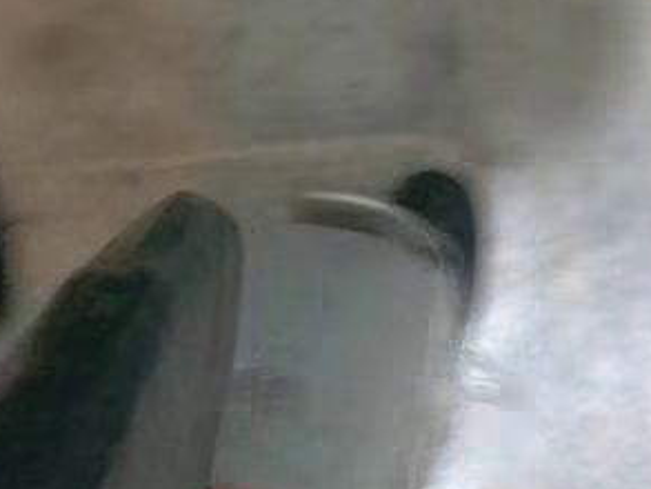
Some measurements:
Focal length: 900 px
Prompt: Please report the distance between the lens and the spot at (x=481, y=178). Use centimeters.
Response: The spot at (x=481, y=178) sits about 60.0cm away.

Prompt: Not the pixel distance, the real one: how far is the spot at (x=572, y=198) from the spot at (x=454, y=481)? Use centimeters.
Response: 21.6cm

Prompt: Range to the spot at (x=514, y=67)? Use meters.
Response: I'd estimate 0.582m.

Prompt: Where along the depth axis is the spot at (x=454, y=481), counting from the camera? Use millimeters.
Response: 643mm or so.

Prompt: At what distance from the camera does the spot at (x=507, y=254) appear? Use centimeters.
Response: 61.0cm from the camera.

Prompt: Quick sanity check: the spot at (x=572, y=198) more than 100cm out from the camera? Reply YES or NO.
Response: NO

